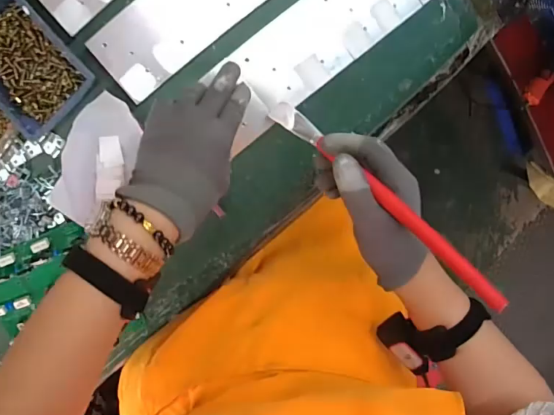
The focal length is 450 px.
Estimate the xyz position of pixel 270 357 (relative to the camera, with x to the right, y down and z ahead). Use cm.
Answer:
(-0.4, 13.9, 39.9)

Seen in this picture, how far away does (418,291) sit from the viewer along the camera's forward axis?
1.269ft

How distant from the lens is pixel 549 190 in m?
1.147

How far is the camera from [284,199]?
526mm

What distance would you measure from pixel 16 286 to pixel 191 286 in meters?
0.218

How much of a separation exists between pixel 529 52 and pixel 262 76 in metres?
0.886

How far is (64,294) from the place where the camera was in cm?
31.5

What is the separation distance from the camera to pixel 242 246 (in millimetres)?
525

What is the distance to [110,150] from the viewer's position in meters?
0.456

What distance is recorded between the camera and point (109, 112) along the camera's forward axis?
17.56 inches

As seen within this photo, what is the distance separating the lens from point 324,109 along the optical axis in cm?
47.8

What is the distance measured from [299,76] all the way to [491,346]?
325mm

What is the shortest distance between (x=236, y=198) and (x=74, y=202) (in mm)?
183

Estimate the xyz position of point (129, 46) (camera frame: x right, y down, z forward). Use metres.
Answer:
(-0.145, -0.161, 0.410)

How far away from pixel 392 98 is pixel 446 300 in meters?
0.239

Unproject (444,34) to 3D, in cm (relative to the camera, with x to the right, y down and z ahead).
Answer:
(20.4, -20.3, 48.2)

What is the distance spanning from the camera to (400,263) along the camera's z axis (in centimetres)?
38.3
